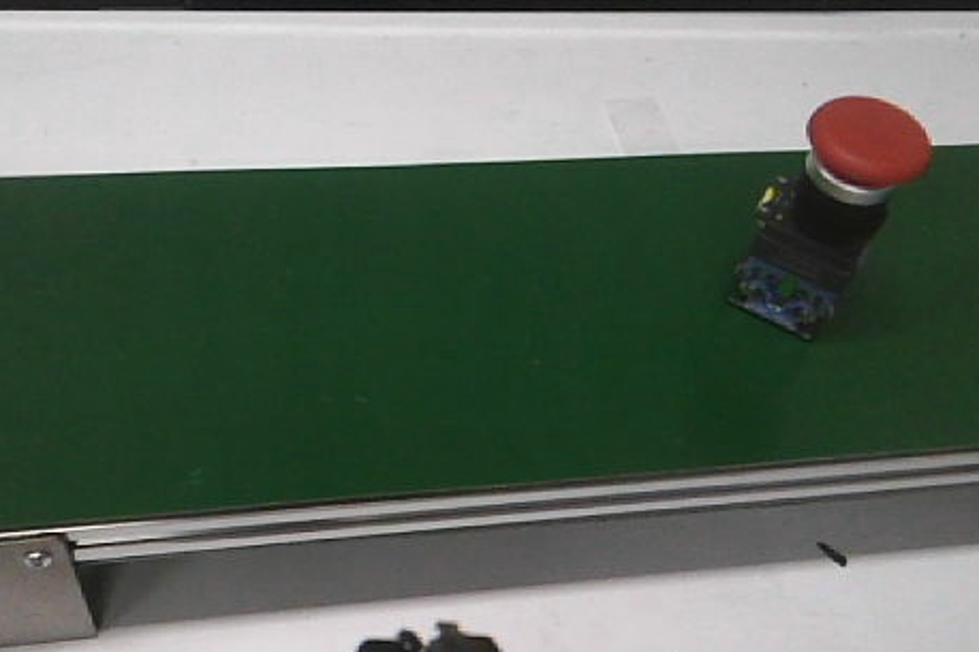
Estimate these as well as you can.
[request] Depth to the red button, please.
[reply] 32.6 cm
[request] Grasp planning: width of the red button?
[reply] 3.6 cm
